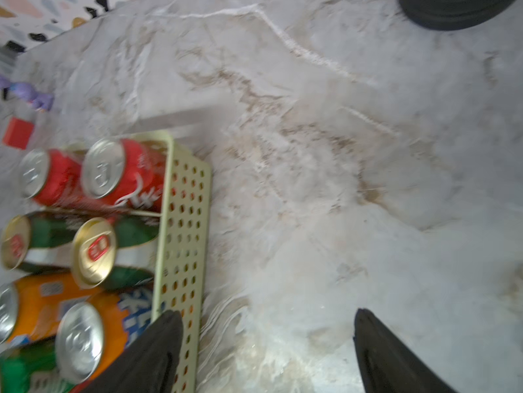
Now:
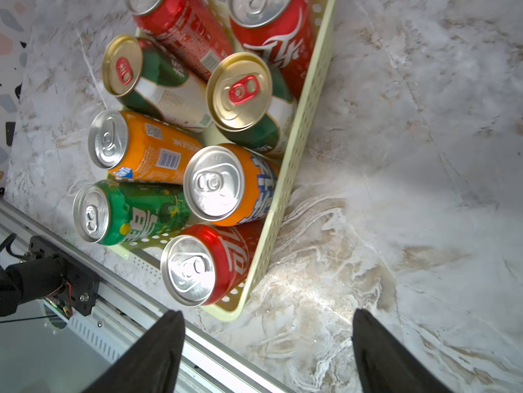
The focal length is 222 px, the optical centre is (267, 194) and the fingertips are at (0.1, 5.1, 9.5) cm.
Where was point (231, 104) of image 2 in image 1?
[90, 262]
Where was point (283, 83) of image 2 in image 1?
[136, 229]
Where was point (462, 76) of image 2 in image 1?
[306, 167]
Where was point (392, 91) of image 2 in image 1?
[261, 191]
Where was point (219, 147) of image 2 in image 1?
[84, 303]
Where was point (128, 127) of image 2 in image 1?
[20, 296]
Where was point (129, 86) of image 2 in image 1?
[19, 259]
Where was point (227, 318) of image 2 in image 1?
out of view
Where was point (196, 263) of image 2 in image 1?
out of view
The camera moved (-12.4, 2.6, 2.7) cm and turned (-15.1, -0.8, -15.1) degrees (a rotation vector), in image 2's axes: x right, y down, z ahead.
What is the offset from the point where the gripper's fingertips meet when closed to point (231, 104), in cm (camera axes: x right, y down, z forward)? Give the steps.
Match in image 1: (90, 262)
Lens distortion: small
With the camera's turn undone = (90, 262) rotated by (15.1, 0.8, 15.1) degrees = (94, 156)
Shift in x = 94 - 231 = -137 px
Pixels from centre = 94 - 267 = -173 px
Depth = (focal length × move right - pixels from centre × move ahead) / shift = (222 × (-12.4) - (-173) × 2.7) / (-137) = (-2752.8 - (-467.1)) / (-137) = -2285.7 / (-137) = 16.7 cm
Right of the camera ≈ -2.7 cm
Down from the camera ≈ -6.3 cm
From the fingertips = (right, down, depth) - fingertips = (-2.7, -6.3, 16.7) - (0.1, 5.1, 9.5) = (-2.8, -11.4, 7.2) cm
Is that point where the fingertips would close? no
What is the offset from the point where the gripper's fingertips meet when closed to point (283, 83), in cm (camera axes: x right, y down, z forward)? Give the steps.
Match in image 1: (136, 229)
Lens distortion: small
With the camera's turn undone = (136, 229) rotated by (15.1, 0.8, 15.1) degrees = (141, 136)
Shift in x = 141 - 283 = -142 px
Pixels from centre = 141 - 267 = -126 px
Depth = (focal length × move right - pixels from centre × move ahead) / shift = (222 × (-12.4) - (-126) × 2.7) / (-142) = (-2752.8 - (-340.2)) / (-142) = -2412.6 / (-142) = 17.0 cm
Right of the camera ≈ 1.2 cm
Down from the camera ≈ -8.0 cm
From the fingertips = (right, down, depth) - fingertips = (1.2, -8.0, 17.0) - (0.1, 5.1, 9.5) = (1.1, -13.1, 7.5) cm
Is that point where the fingertips would close? no
